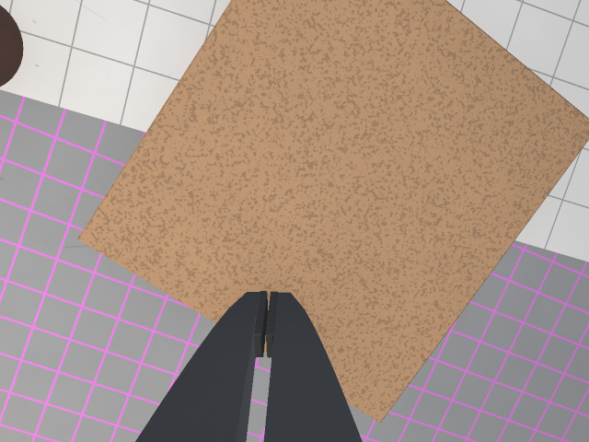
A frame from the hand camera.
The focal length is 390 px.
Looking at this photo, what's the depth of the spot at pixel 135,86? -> 161 millimetres
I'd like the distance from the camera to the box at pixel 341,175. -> 132 millimetres
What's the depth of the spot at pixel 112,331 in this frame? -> 175 millimetres
